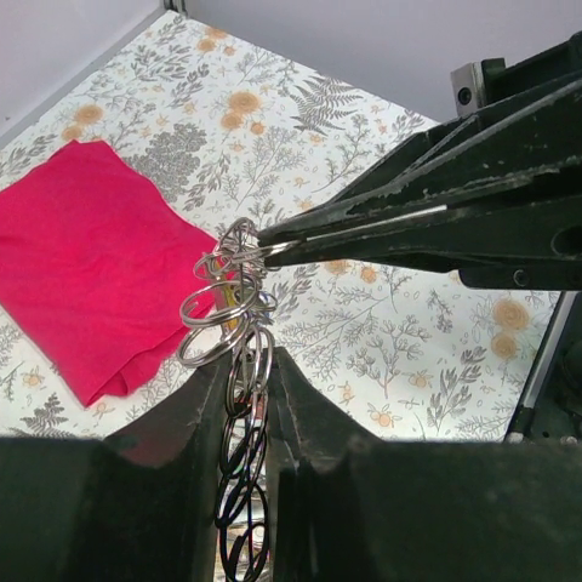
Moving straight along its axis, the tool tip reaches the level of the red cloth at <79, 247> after 0.310 m.
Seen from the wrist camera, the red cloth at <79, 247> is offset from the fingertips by 0.199 m to the left.
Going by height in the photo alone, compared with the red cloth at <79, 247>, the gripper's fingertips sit lower.
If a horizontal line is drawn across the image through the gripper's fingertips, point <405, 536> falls below it.
